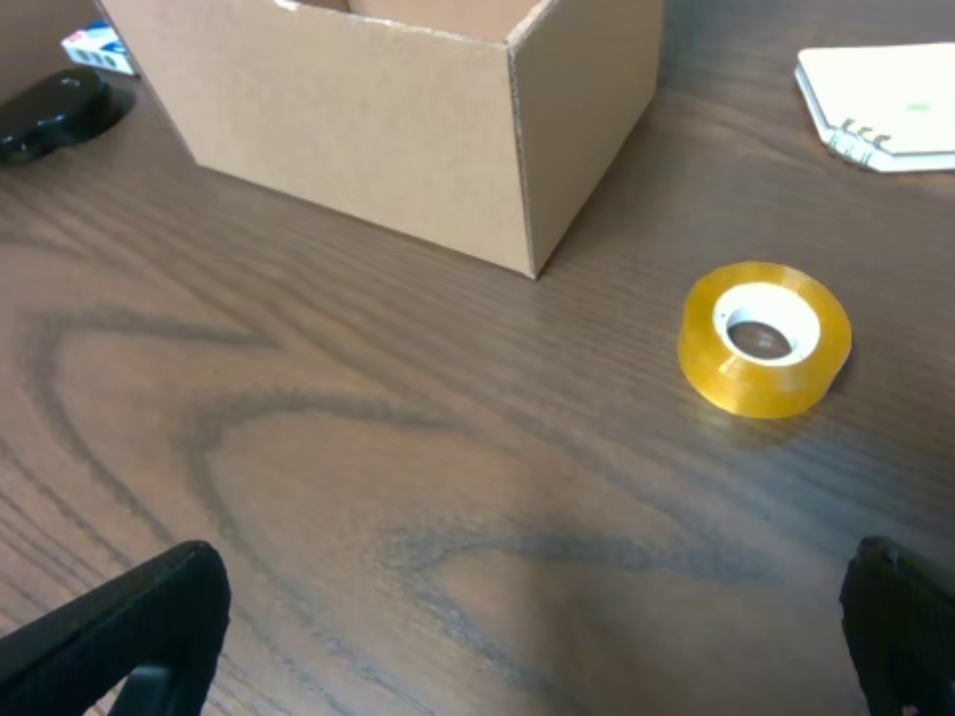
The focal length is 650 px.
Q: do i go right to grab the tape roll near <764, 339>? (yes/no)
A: yes
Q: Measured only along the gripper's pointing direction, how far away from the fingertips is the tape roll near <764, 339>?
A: about 147 millimetres
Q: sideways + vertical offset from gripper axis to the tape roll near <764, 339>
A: right: 87 millimetres; down: 22 millimetres
